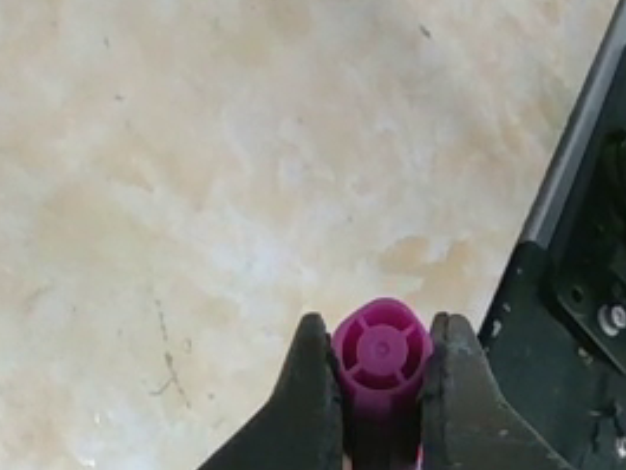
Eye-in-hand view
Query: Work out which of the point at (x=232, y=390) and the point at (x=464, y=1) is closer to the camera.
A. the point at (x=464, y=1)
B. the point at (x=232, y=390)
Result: B
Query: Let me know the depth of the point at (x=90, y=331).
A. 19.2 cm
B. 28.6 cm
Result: B
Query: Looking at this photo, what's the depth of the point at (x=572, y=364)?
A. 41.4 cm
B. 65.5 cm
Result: A
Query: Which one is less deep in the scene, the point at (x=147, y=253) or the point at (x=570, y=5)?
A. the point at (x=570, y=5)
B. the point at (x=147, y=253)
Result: B
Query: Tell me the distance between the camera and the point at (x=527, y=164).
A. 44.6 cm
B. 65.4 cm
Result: A
